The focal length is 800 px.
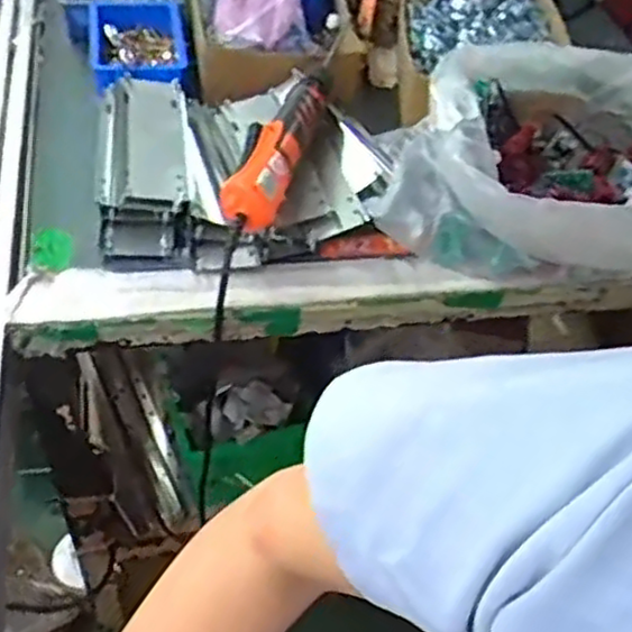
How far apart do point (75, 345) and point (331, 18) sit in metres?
0.528

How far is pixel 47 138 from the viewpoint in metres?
0.793

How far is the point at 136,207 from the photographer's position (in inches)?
27.44

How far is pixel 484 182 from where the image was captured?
688 mm

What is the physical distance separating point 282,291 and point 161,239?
12.0 cm

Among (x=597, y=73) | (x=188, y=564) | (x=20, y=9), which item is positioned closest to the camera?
(x=188, y=564)

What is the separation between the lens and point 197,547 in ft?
1.379

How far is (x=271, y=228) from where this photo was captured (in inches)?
27.68

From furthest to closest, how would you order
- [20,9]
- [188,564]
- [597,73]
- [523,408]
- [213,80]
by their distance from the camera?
[20,9], [213,80], [597,73], [188,564], [523,408]

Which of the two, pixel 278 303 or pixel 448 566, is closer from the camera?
pixel 448 566

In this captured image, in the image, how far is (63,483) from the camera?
831mm

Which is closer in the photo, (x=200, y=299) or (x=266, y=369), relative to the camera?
(x=200, y=299)

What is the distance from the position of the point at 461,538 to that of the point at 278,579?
6.96 inches

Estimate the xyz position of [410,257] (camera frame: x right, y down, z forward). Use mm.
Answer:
(87, -54, 743)

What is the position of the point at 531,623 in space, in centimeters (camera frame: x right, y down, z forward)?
(6.0, 8.6, 22.4)

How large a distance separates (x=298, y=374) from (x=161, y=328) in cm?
33.8

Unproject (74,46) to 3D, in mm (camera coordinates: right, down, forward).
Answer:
(-284, -316, 938)

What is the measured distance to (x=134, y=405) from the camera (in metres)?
1.063

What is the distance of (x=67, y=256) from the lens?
27.34 inches

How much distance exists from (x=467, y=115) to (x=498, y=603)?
1.858 ft

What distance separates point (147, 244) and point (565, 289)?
1.247 feet

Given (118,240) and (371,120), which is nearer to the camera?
(118,240)

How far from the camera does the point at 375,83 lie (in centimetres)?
98.2
